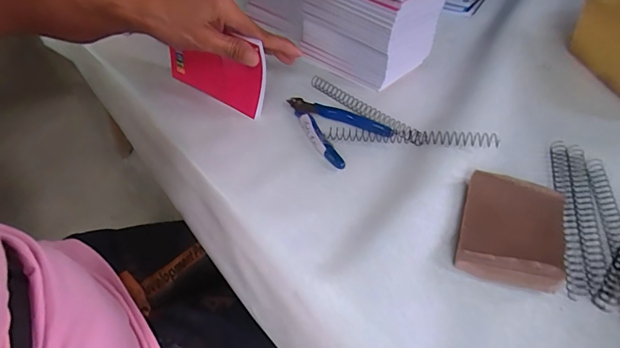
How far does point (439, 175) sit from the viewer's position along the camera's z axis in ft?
1.11

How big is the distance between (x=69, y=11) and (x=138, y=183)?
1.33 metres

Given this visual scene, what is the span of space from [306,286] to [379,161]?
138mm

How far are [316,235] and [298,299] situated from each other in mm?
49

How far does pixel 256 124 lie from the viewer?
41.2 centimetres

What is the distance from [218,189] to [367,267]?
0.15 m

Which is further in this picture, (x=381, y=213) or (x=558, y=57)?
(x=558, y=57)

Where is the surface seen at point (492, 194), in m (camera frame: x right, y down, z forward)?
(0.143, 0.016, 0.314)

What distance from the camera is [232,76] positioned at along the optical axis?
404 millimetres

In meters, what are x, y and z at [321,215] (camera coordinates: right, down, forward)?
(0.010, 0.033, 0.321)

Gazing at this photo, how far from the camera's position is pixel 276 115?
1.375ft

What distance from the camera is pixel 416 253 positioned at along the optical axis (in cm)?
28.5

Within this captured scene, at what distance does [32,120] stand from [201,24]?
186.4cm

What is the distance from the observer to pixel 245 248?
0.33m

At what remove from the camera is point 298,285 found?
0.28 m

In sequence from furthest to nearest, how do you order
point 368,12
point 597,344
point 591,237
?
1. point 368,12
2. point 591,237
3. point 597,344

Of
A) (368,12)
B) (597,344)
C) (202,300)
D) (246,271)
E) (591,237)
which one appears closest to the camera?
(597,344)

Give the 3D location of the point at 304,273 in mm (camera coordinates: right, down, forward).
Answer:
(-4, 71, 284)

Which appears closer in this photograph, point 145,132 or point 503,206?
point 503,206

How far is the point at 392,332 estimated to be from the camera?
0.25 m

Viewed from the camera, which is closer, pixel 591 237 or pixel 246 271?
pixel 591 237

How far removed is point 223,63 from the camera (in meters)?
0.40

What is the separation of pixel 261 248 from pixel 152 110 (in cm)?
23.0
